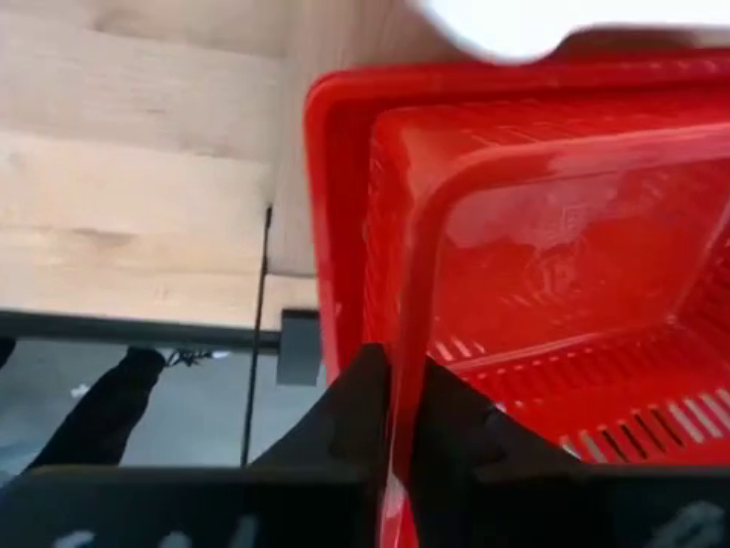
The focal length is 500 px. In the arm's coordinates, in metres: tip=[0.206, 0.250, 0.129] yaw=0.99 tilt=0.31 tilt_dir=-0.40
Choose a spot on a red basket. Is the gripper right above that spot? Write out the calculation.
Red basket: pixel (574, 210)
Where the gripper would land: (352, 122)
Gap right in the image ≈ 0.082 m
Gap up in the image ≈ -0.014 m
Image right, in the arm's axes = (cos(yaw), sin(yaw)) = (cos(0.99), sin(0.99)) = (0.549, 0.836)
Image up, in the arm's axes = (-sin(yaw), cos(yaw)) = (-0.836, 0.549)
Move = gap right × image right + gap up × image up = 0.082 × (0.549, 0.836) + (-0.014) × (-0.836, 0.549) = (0.057, 0.061) m
Goal = tip + move = (0.206, 0.250) + (0.057, 0.061) = (0.263, 0.311) m
Distance to move = √(0.057² + 0.061²) = 0.083 m
Lined up (within 0.02 m)? 0.083 ≥ 0.02, so no
